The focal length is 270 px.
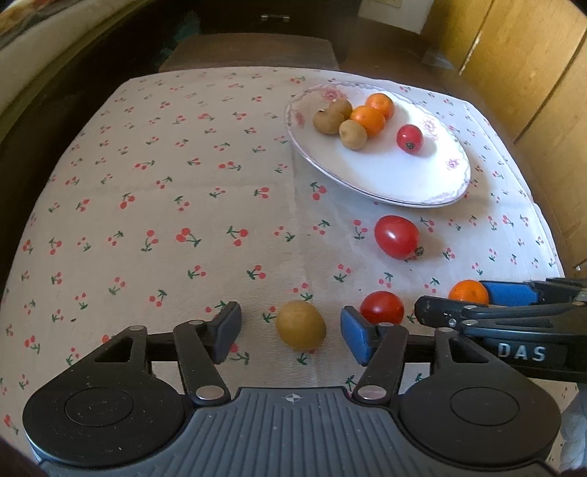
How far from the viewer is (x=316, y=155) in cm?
23.1

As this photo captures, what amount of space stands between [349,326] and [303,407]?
7.3 centimetres

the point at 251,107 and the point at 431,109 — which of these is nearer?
the point at 251,107

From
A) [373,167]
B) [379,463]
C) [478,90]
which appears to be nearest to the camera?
[379,463]

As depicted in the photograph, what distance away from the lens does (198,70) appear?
31.7cm

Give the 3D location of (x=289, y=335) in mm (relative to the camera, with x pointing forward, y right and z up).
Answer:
(141, -2, -46)

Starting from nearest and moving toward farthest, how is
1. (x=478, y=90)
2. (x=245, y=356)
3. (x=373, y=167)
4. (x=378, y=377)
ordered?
(x=378, y=377)
(x=245, y=356)
(x=373, y=167)
(x=478, y=90)

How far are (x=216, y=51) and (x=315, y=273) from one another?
39.8 cm

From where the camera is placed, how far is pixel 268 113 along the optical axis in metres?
0.276

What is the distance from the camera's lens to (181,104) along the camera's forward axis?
27.4cm

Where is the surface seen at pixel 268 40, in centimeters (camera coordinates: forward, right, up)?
(38.3, -4.3, 36.9)

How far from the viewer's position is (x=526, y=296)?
5.33 inches

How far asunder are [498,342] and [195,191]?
0.229 m

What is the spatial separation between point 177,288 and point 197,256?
2.7 centimetres

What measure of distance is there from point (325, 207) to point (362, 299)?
0.079 meters

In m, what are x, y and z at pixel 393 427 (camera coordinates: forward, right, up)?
(0.048, 0.022, -0.039)

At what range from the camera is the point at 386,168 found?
0.794 ft

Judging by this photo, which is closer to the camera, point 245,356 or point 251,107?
point 245,356

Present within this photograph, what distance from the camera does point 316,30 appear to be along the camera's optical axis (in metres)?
0.729

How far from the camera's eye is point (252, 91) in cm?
29.9

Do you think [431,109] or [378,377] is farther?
[431,109]

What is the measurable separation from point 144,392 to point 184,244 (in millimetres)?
144

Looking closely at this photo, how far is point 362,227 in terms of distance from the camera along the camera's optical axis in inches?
8.40
